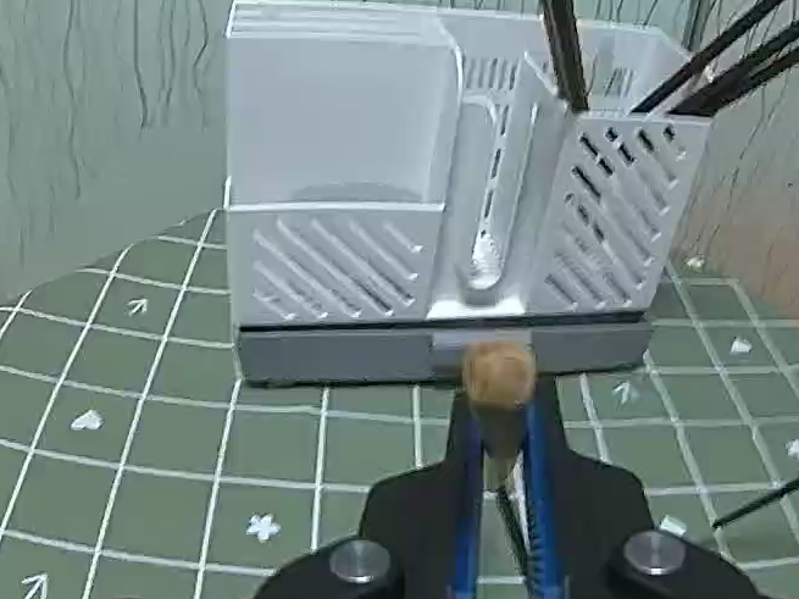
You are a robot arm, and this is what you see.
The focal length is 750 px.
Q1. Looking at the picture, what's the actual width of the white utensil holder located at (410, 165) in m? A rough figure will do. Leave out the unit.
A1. 0.17

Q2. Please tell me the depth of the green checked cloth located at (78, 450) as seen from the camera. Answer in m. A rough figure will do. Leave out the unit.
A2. 0.32

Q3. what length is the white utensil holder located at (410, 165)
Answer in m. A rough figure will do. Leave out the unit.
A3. 0.24

